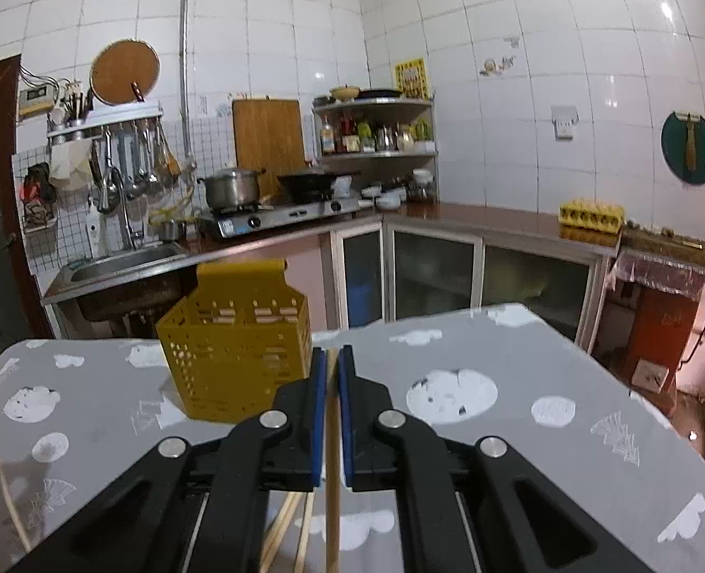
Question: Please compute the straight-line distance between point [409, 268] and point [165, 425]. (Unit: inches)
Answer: Roughly 56.2 inches

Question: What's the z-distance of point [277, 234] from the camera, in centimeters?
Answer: Roughly 127.9 centimeters

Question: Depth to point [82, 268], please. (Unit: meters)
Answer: Roughly 1.032 meters

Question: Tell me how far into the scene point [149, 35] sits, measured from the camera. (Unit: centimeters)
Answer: Roughly 106.5 centimeters

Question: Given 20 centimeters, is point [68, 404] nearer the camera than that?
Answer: No

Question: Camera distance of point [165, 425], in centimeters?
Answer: Roughly 31.7 centimeters

